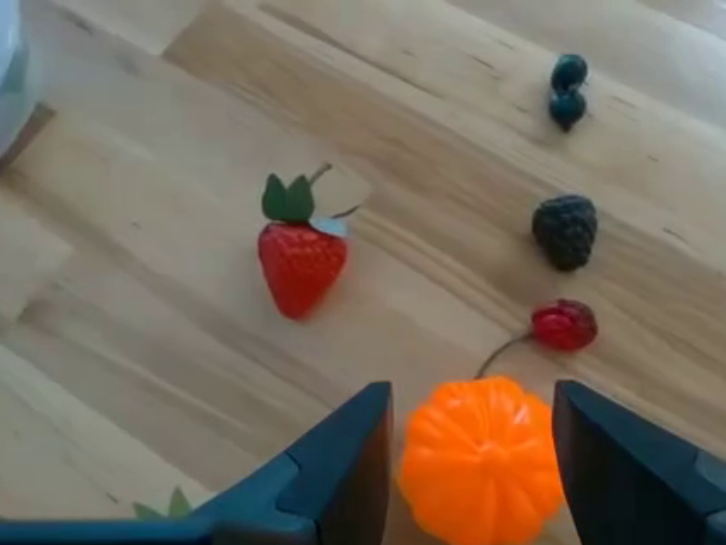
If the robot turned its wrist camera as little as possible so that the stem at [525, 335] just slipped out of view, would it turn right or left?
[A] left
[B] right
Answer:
A
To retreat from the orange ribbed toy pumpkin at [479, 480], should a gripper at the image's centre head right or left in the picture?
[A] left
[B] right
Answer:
A
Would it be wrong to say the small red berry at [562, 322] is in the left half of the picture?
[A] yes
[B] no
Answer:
A
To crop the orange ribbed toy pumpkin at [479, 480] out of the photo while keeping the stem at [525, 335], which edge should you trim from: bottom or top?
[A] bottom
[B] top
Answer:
A
